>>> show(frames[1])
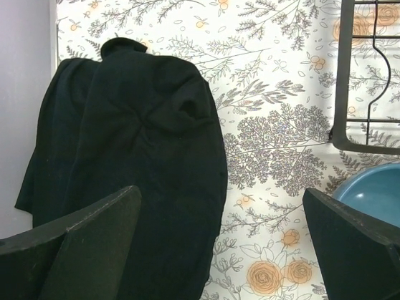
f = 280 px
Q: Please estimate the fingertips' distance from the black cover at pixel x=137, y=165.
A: Approx. 21.4 centimeters.
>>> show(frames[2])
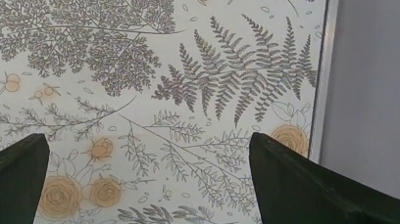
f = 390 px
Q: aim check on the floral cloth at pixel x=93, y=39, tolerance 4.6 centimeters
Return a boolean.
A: False
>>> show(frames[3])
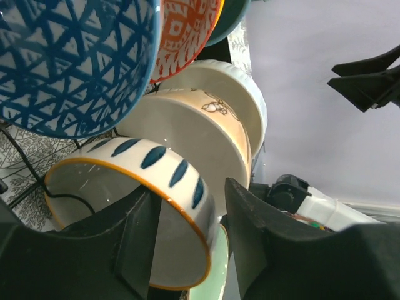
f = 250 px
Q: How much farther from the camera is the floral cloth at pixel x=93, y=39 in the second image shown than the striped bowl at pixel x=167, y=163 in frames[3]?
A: 19.9 centimeters.
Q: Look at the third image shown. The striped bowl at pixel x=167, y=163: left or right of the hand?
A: Left.
